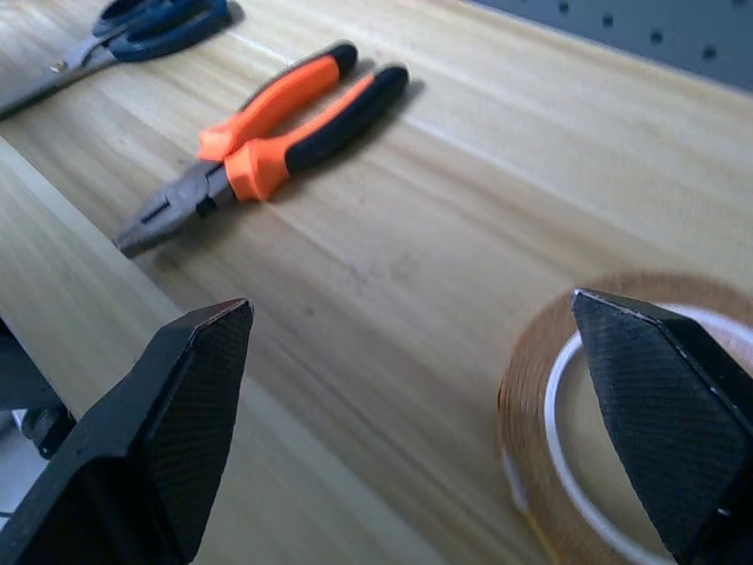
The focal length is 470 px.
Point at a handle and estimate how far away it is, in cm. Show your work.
Position in the image: (314, 75)
Edge pixels: (265, 85), (287, 115)
Span in pixels = sqrt((287 - 265)**2 + (115 - 85)**2) = 37 px
True span ~ 1.8 cm
Distance from the camera = focal length * true span / span in pixels = 470 * 1.8 / 37 = 22.9 cm
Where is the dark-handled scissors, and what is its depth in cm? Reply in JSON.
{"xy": [134, 30], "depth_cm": 29.2}
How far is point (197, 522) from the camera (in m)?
0.068
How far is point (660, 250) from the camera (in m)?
0.172
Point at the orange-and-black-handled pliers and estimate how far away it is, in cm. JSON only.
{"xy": [241, 165], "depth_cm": 20.0}
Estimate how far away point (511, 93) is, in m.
0.229
